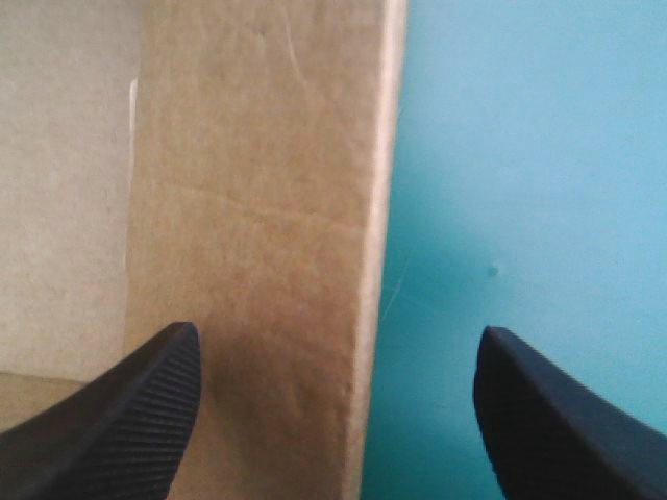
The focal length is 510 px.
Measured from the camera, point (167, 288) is 0.162 m away.
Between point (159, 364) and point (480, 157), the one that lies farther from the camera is point (480, 157).
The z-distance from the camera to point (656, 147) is 0.181 m.
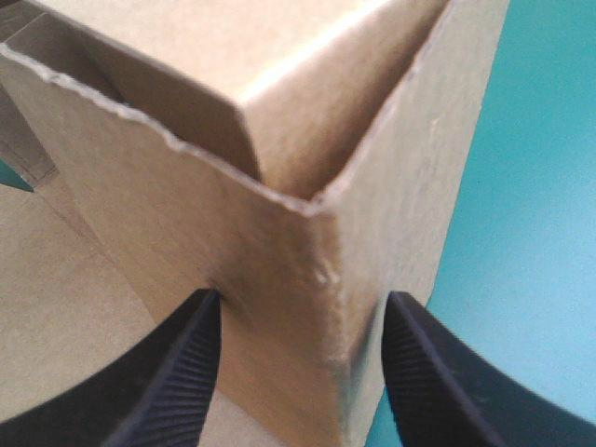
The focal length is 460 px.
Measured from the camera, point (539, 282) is 0.236 m away.
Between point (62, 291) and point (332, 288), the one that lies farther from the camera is point (62, 291).
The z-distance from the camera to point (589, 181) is 0.259 m.
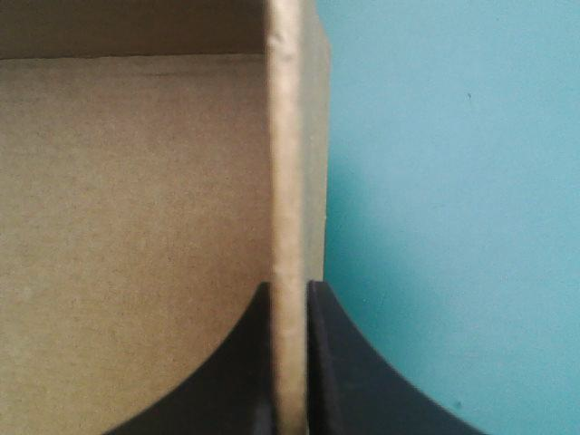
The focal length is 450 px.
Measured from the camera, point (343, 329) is 0.093 m away.
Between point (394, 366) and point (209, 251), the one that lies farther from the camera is point (394, 366).
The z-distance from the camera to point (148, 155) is 0.176 m.
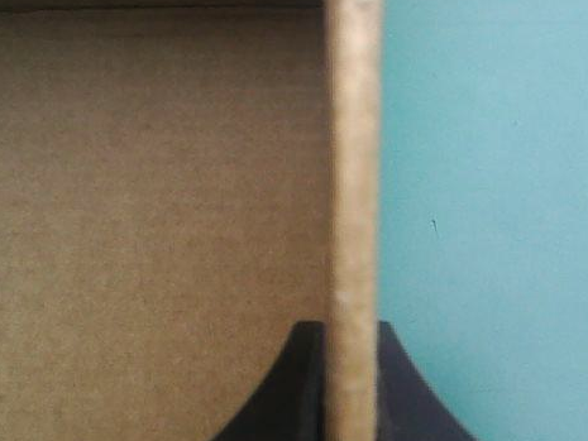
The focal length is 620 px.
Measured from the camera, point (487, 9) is 0.444 m away.
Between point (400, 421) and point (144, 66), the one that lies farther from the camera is point (144, 66).
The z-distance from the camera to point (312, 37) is 0.162 m.
